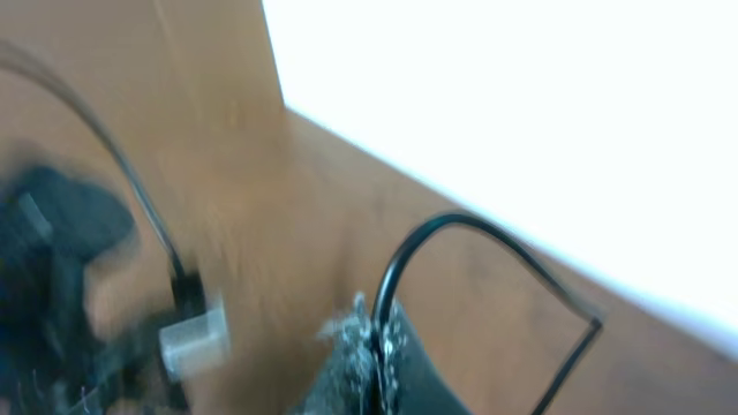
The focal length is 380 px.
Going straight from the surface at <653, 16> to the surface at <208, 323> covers 0.441 metres.
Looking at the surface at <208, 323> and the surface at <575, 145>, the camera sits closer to the surface at <208, 323>.
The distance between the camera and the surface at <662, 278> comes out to 0.409 metres.
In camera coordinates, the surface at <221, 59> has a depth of 0.839 metres.
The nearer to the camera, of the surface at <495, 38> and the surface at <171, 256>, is the surface at <495, 38>.
